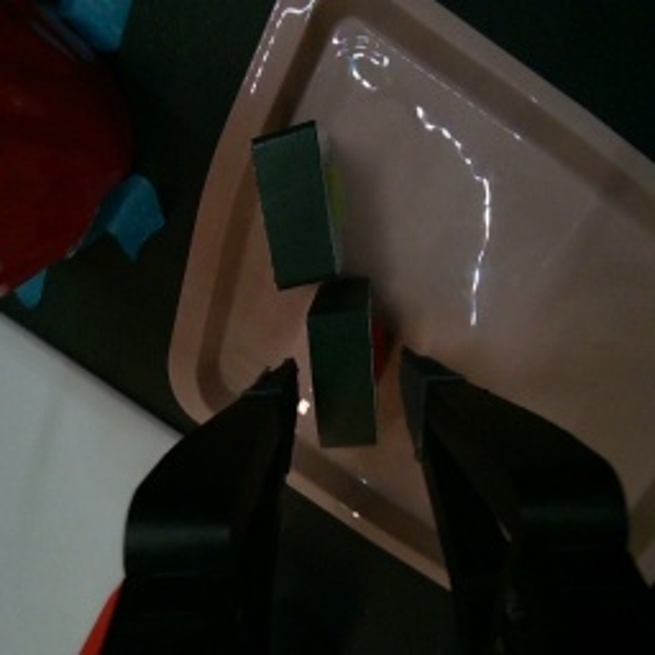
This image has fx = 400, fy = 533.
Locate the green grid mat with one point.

not in the image

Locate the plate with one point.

(525, 308)

